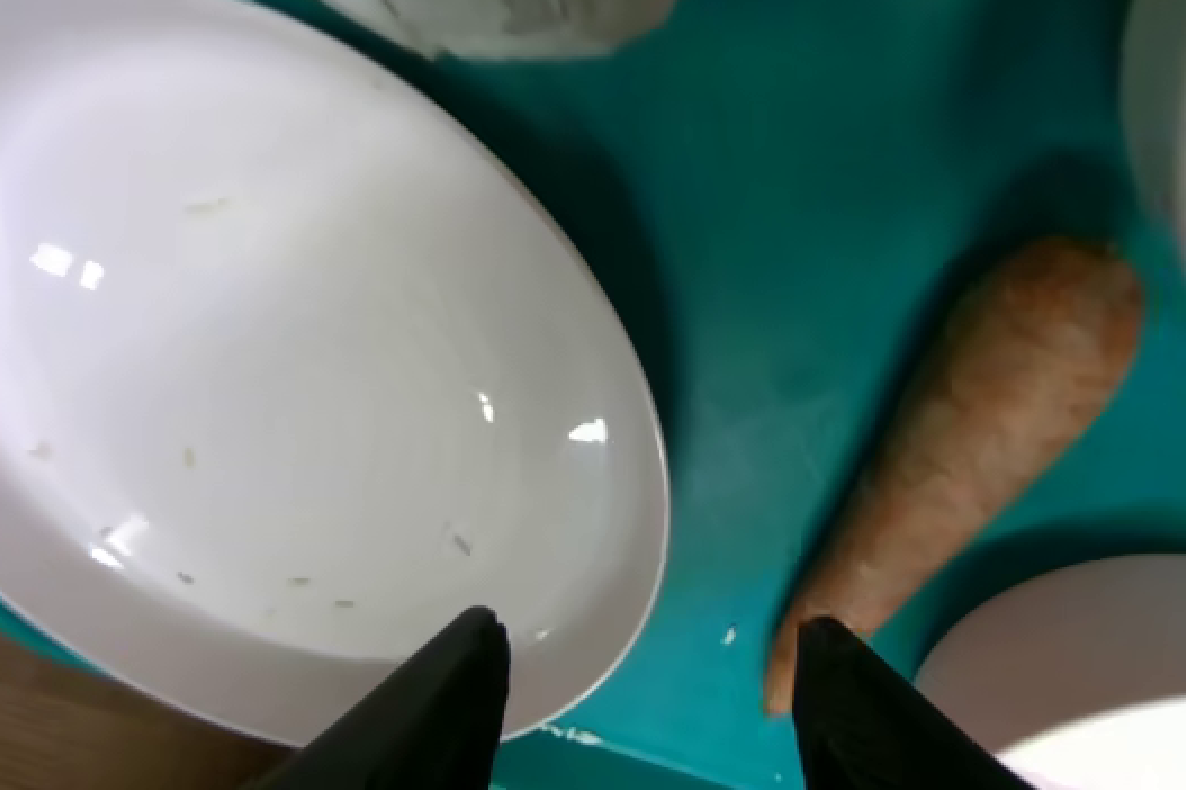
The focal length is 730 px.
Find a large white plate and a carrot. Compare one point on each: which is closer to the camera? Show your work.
Large white plate: pixel (298, 433), depth ≈ 17.0 cm
Carrot: pixel (1018, 381), depth ≈ 12.0 cm
Depths: 12.0 < 17.0
Closer: carrot
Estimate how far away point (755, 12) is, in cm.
12.2
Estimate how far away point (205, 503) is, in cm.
18.5
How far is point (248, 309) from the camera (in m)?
0.155
